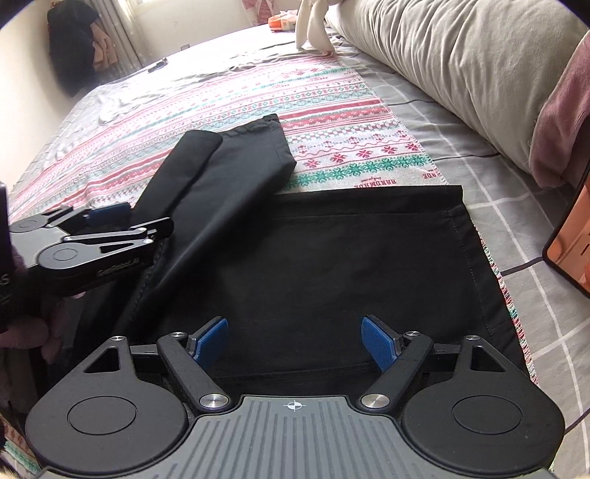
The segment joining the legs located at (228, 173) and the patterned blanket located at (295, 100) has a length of 7.1 in.
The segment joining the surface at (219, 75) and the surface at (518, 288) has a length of 27.0 in.
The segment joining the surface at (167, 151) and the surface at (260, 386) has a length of 13.7 in.
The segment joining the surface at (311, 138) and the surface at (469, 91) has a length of 7.1 in.
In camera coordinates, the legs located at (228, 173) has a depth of 10.8 in.
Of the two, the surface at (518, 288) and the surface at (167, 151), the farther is the surface at (167, 151).
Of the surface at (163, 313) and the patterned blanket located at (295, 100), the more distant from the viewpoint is the patterned blanket located at (295, 100).
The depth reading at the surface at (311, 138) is 11.4 in.
